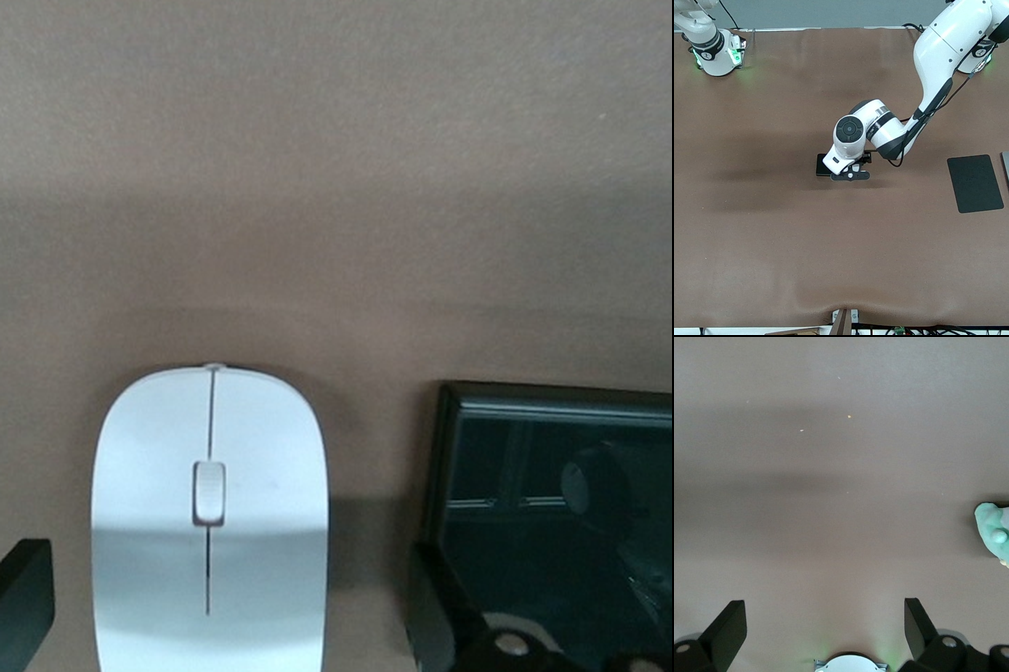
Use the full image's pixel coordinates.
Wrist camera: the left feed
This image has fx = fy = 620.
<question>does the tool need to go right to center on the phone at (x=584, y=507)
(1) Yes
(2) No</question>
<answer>1</answer>
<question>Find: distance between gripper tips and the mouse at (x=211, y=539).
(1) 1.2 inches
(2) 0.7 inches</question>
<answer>1</answer>
